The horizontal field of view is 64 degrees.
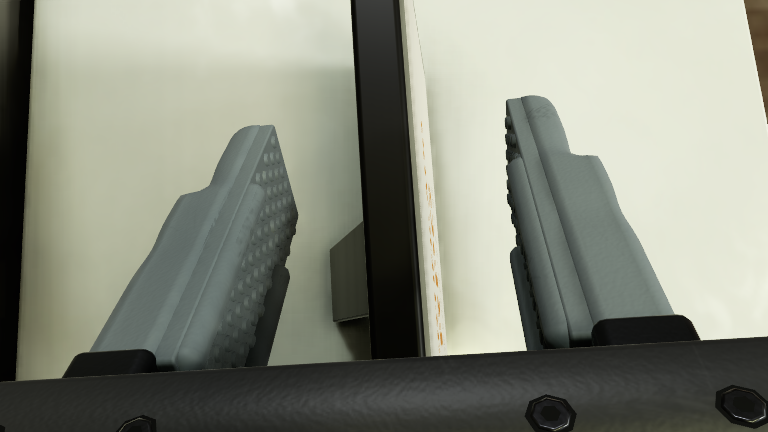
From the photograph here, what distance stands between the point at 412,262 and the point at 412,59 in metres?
0.086

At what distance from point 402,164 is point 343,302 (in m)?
0.151

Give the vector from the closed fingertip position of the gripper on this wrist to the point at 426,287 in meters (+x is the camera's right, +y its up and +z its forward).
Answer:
(0.009, -0.034, 0.022)

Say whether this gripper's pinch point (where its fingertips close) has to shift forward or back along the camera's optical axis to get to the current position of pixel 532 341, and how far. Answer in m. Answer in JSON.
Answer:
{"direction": "back", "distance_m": 0.042}

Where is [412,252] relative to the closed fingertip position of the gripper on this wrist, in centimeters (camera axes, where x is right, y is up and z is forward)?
(0.5, -2.3, 0.4)

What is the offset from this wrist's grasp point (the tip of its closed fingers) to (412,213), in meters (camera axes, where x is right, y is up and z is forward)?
(0.005, -0.013, 0.007)

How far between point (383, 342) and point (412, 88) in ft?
0.273

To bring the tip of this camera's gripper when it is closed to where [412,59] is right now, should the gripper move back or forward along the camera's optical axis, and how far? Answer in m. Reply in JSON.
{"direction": "forward", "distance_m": 0.058}

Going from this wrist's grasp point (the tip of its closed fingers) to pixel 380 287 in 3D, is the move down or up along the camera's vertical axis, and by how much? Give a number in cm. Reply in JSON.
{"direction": "down", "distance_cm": 3.2}

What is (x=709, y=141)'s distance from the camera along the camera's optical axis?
358 millimetres

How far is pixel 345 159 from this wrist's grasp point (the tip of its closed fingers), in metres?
0.197

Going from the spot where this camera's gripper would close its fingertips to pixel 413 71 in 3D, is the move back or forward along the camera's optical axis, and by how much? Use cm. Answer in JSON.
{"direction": "forward", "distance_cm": 5.8}

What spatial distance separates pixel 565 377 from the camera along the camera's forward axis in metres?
0.063

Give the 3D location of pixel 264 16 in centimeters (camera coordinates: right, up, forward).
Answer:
(-7.1, 11.8, 36.2)

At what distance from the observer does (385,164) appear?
162 millimetres

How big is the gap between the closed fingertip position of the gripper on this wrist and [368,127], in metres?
0.017

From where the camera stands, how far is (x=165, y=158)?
34.3 centimetres

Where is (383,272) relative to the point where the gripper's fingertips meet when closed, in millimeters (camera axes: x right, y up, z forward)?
(-3, -28, 4)

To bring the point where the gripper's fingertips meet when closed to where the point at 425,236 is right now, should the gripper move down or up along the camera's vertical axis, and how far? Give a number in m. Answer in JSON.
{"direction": "down", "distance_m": 0.020}

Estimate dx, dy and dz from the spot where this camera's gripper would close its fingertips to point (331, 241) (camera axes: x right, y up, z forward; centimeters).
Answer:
(-3.2, -2.8, 18.5)
